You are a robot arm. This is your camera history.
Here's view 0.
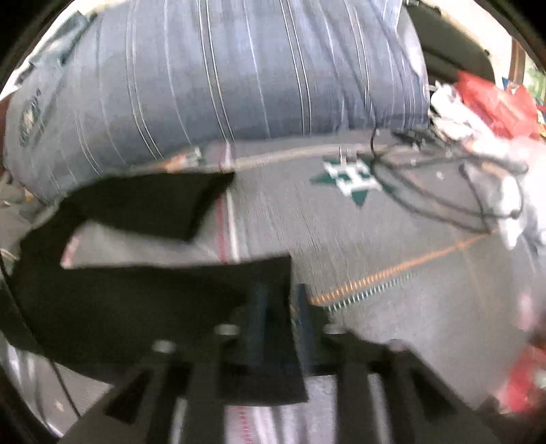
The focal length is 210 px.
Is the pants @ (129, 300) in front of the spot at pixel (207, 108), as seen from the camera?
Yes

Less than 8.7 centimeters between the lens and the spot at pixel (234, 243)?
No

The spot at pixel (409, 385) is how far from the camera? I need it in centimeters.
5

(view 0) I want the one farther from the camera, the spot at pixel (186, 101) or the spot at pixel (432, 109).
spot at pixel (432, 109)

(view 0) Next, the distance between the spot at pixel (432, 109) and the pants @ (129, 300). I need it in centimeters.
66

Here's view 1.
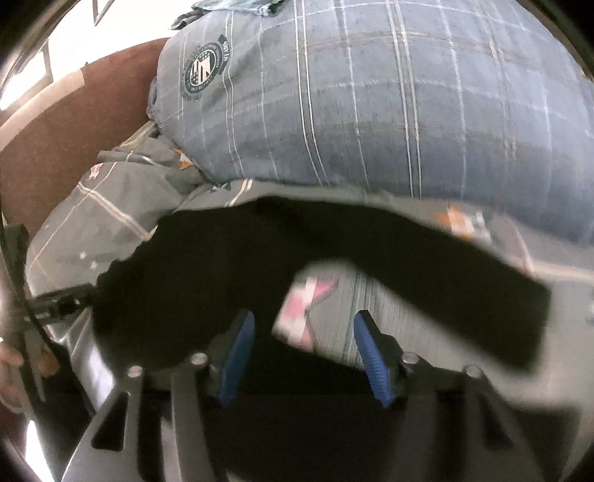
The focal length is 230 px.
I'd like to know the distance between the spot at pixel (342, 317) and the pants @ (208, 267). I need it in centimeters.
15

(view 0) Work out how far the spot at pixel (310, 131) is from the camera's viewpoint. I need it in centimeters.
38

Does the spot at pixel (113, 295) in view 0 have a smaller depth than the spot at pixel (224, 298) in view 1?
Yes

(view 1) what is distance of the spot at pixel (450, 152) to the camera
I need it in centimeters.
25

